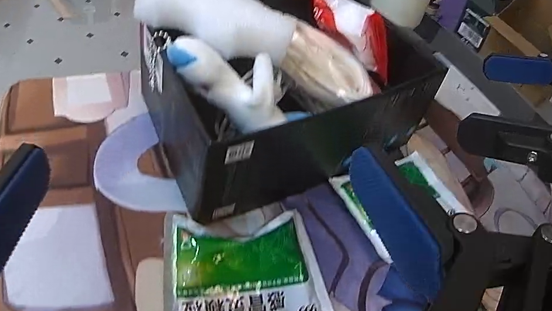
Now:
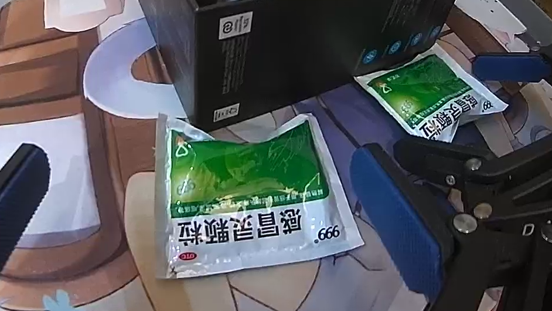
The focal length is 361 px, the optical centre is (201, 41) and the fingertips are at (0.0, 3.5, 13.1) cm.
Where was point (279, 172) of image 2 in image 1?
[268, 262]
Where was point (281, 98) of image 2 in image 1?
[271, 197]
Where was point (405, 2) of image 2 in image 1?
[384, 115]
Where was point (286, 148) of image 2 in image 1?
[274, 241]
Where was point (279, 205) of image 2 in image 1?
[266, 288]
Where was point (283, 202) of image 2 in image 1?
[270, 286]
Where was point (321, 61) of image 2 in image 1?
[306, 168]
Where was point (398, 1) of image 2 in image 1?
[377, 116]
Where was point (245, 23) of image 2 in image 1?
[247, 150]
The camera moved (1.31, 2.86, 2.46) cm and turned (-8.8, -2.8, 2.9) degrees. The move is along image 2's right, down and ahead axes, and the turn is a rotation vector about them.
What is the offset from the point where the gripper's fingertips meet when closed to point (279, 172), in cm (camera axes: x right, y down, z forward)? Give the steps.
Same point in image 1: (268, 262)
Lens distortion: too large to triangulate
Depth by eye ≈ 14.0 cm
Right of the camera ≈ 3.2 cm
Down from the camera ≈ 5.4 cm
Offset = (right, down, depth) − fingertips = (3.2, 5.4, 14.0) − (0.0, 3.5, 13.1) = (3.2, 1.9, 0.9) cm
Between the fingers? no
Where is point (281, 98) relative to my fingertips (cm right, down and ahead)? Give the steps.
Same point in image 1: (271, 197)
Lens distortion: too large to triangulate
Depth by eye ≈ 17.3 cm
Right of the camera ≈ 4.0 cm
Down from the camera ≈ 2.8 cm
Offset = (right, down, depth) − fingertips = (4.0, 2.8, 17.3) − (0.0, 3.5, 13.1) = (4.0, -0.7, 4.2) cm
Between the fingers? no
